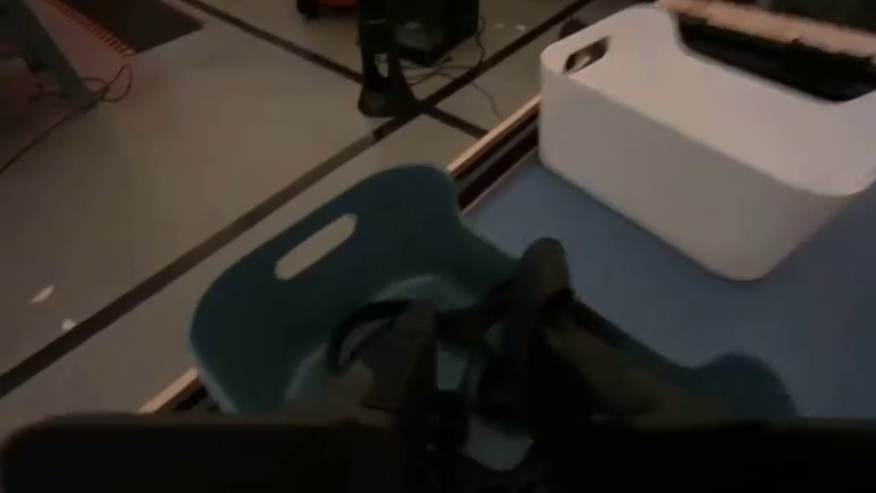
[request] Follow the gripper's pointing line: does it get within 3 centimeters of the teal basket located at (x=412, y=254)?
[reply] no
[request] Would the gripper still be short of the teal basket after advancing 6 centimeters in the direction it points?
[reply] yes
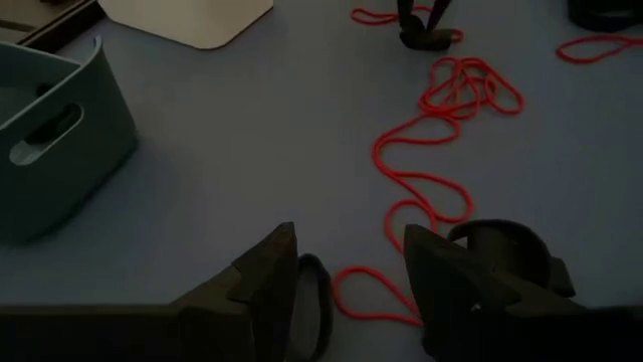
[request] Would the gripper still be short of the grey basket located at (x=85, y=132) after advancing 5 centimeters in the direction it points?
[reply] yes
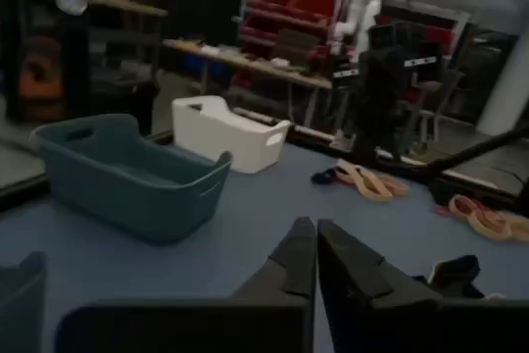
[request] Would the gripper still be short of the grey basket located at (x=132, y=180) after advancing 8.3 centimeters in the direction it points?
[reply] yes
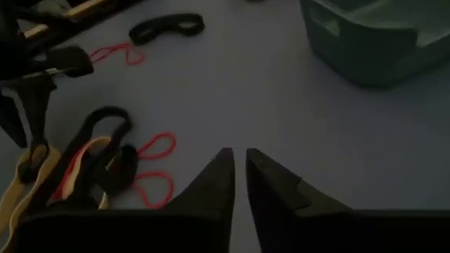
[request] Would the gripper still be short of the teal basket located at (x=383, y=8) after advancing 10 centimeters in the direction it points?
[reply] yes
